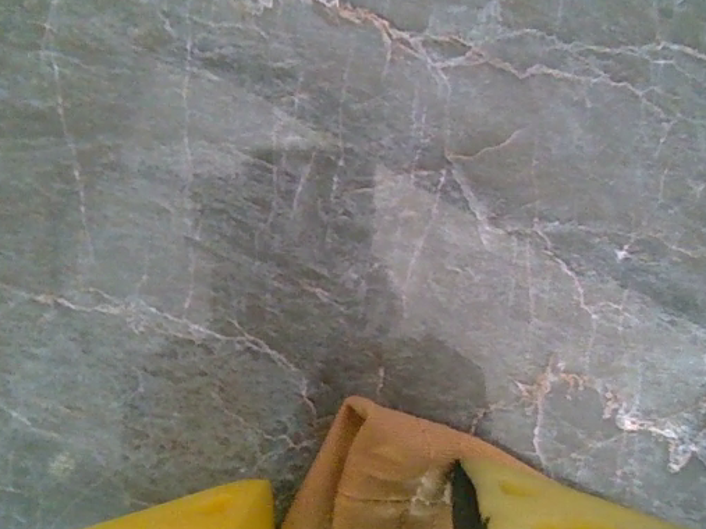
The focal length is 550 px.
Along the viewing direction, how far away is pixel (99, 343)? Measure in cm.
8.8 cm
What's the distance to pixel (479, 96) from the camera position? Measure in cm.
9.2 cm
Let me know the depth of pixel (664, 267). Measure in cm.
9.9 cm
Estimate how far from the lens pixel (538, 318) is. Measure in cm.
9.6 cm
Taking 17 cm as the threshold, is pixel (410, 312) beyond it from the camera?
Nope
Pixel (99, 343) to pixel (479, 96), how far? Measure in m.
0.074 m
